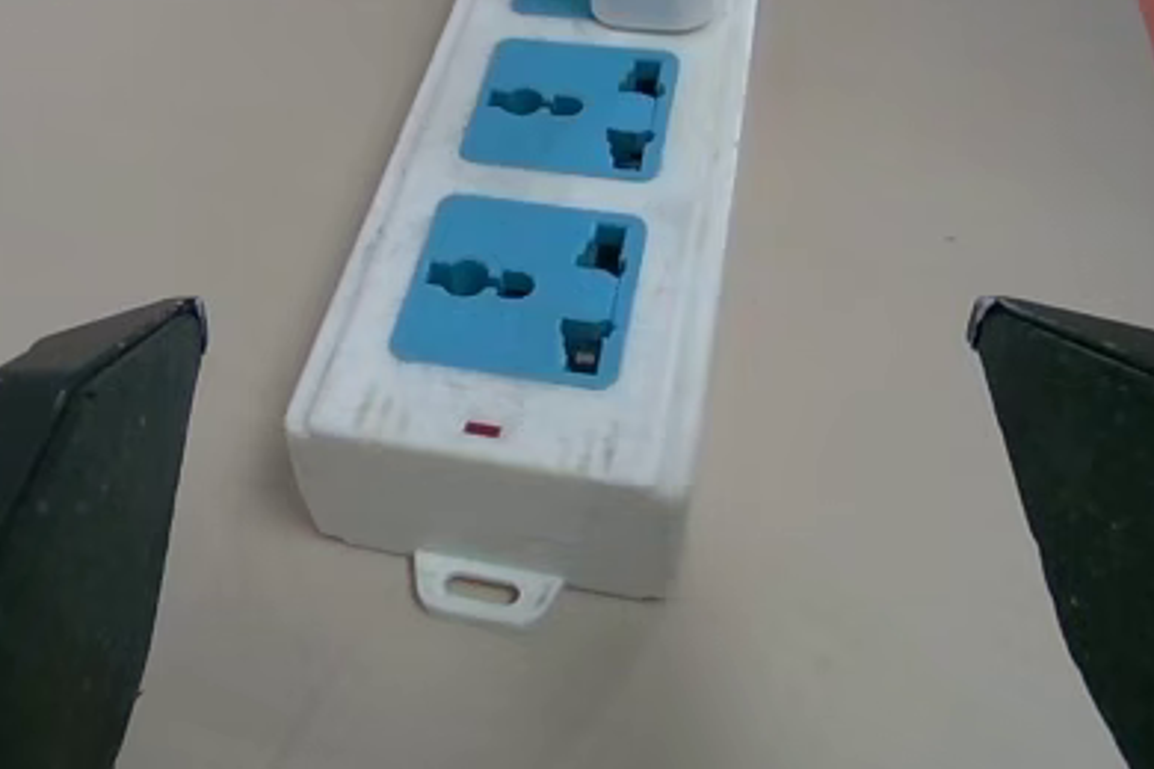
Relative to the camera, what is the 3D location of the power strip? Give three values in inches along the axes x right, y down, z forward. (0.1, 0.8, 6.2)
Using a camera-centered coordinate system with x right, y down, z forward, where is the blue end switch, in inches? (0.3, 0.2, 6.8)
